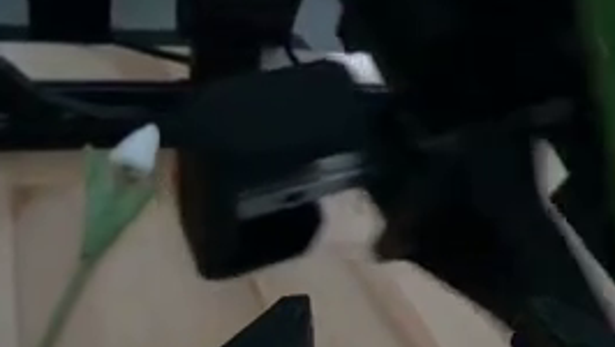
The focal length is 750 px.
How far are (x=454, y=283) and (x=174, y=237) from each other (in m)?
0.304

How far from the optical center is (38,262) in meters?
0.442

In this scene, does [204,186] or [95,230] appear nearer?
[204,186]

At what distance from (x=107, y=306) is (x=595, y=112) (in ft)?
1.016

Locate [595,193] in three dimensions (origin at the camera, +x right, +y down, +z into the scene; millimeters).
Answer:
(79, 5, 202)

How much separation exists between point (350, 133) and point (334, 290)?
29.2cm

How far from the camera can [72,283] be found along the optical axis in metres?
0.431

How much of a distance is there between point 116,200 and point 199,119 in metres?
0.350

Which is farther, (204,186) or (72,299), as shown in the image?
(72,299)

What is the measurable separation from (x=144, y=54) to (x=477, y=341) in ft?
1.284

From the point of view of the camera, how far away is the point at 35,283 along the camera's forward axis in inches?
16.79

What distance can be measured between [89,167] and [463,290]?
37.8 centimetres

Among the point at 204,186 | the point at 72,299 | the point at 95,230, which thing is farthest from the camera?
the point at 95,230

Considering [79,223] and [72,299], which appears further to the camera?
[79,223]

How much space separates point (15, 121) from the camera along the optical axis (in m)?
0.529

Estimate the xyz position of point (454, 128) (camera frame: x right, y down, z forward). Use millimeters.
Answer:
(36, -11, 180)

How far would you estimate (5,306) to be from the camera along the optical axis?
0.407m

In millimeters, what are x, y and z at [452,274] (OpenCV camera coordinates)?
(40, 27, 202)

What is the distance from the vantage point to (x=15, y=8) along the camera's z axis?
0.804 m

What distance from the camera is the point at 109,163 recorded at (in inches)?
20.85

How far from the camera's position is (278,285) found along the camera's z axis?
0.458 m

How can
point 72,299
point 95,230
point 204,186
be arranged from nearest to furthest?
1. point 204,186
2. point 72,299
3. point 95,230

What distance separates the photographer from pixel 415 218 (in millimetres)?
199
